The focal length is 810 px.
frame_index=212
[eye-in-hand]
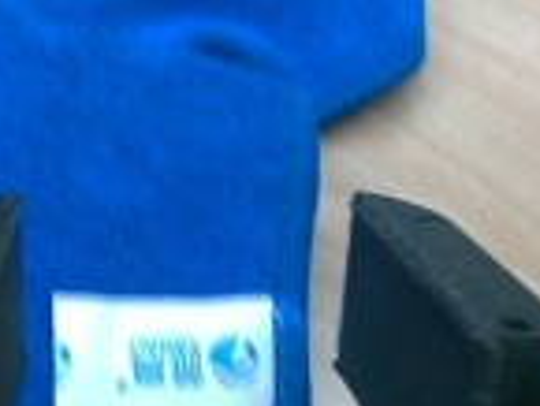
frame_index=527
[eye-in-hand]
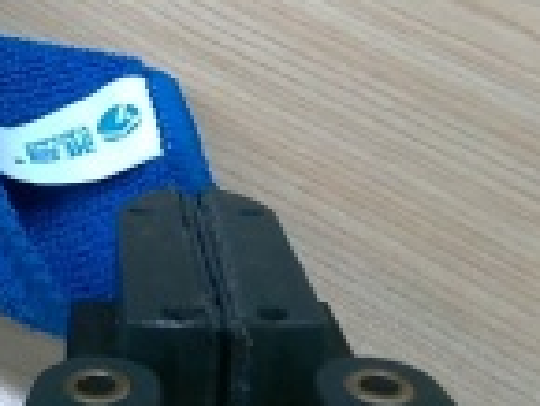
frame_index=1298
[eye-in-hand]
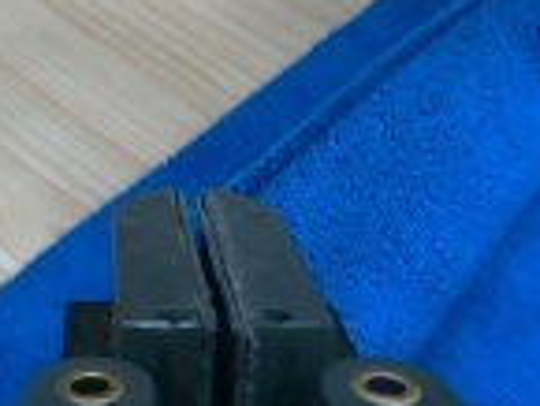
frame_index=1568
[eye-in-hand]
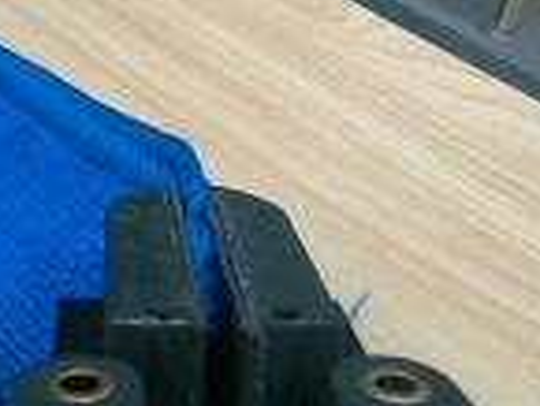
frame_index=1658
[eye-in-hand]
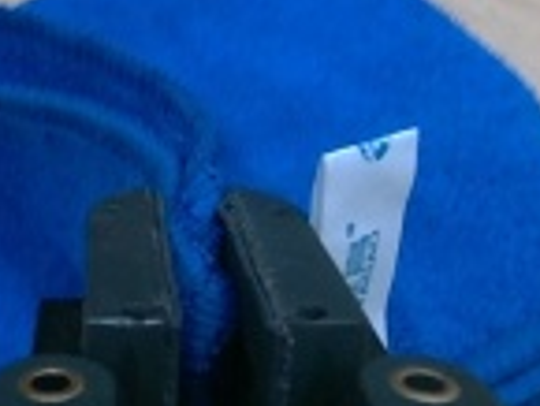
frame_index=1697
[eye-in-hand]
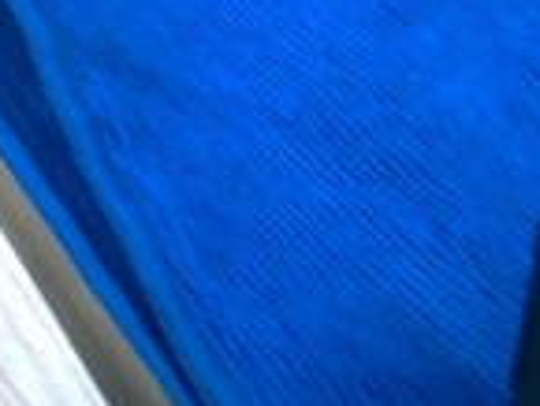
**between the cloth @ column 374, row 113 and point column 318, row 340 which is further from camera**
The cloth @ column 374, row 113

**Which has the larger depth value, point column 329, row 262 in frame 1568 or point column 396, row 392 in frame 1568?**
Point column 329, row 262 in frame 1568

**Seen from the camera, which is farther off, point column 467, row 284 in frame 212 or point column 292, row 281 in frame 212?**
Point column 292, row 281 in frame 212

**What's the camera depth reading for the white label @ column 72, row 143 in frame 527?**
About 13.2 cm

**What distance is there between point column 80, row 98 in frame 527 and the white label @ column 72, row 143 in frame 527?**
About 1.4 cm

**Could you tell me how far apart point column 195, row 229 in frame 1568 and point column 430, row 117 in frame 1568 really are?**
About 28.8 cm

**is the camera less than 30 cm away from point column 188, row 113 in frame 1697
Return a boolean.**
True

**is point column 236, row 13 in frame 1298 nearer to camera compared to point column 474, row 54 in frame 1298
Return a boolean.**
False

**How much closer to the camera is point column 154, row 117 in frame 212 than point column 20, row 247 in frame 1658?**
2.2 cm

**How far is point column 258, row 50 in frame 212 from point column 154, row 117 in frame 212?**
About 5.4 cm

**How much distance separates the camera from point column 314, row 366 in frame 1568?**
About 7.7 cm

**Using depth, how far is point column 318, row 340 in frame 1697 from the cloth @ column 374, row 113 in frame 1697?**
About 4.6 cm

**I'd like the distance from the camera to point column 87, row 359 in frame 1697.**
About 12.8 cm

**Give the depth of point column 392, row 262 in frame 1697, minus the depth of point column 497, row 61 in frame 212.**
-6.9 cm

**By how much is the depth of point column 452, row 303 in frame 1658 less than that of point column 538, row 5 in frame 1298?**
5.3 cm

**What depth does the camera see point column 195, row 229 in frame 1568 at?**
About 9.6 cm

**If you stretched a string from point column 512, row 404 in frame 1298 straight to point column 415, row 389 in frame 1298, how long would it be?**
About 11.9 cm

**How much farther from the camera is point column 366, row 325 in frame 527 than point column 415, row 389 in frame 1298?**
6.8 cm

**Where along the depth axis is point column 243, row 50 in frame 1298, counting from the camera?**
About 24.7 cm

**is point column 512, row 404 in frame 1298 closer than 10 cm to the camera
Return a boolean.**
False

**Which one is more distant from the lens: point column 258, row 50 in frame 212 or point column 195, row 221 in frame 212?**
Point column 258, row 50 in frame 212

